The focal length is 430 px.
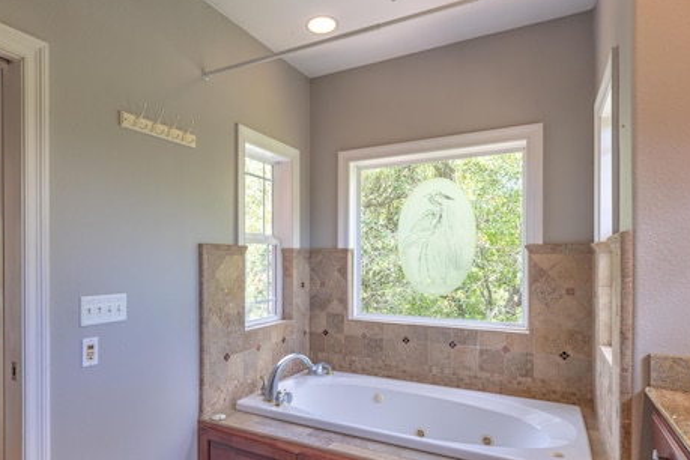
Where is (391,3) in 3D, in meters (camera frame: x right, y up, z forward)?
(0.24, 1.24, 2.56)

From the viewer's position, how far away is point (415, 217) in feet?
10.5

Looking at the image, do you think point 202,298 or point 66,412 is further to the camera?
point 202,298

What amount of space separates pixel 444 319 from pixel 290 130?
1733mm

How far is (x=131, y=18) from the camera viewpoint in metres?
1.97

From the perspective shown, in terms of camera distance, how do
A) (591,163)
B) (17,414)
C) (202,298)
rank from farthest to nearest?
1. (591,163)
2. (202,298)
3. (17,414)

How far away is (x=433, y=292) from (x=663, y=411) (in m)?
1.87

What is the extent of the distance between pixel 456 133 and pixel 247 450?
2.31 m

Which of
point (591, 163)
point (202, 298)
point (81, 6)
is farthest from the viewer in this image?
point (591, 163)

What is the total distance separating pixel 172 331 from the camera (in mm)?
2101

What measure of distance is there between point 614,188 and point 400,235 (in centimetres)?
154

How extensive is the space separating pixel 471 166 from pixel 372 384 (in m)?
1.61

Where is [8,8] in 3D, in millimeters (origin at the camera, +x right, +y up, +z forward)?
(-1187, 779, 1474)

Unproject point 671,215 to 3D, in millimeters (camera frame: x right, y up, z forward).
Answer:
(1018, 36, 1502)

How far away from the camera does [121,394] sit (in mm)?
1808

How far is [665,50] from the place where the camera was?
1548 millimetres

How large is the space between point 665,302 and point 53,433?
86.8 inches

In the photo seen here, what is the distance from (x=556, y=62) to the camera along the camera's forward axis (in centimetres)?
280

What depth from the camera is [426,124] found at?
310 cm

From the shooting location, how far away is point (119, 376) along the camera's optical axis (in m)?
1.80

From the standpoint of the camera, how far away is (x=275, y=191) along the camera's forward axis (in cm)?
325

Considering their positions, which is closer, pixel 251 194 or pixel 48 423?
pixel 48 423

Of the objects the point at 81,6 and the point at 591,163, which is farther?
the point at 591,163
